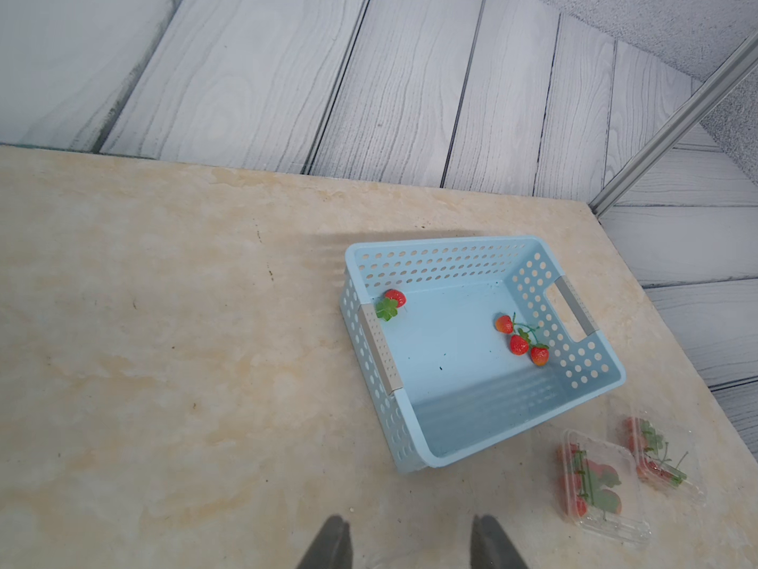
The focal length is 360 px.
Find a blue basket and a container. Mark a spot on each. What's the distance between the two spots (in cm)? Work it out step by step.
Blue basket: at (454, 391), depth ≈ 40.6 cm
Container: at (600, 488), depth ≈ 39.3 cm
Offset across the image ≈ 18.4 cm
Depth offset = 40.6 - 39.3 = 1.3 cm
Total distance = √(offset across the image² + depth offset²) = √(18.4² + 1.3²) = 18.4 cm
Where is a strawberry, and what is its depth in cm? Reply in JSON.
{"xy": [518, 344], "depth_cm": 46.1}
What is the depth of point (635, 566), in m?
0.396
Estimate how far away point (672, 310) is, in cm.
70.4
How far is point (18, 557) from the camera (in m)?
0.224
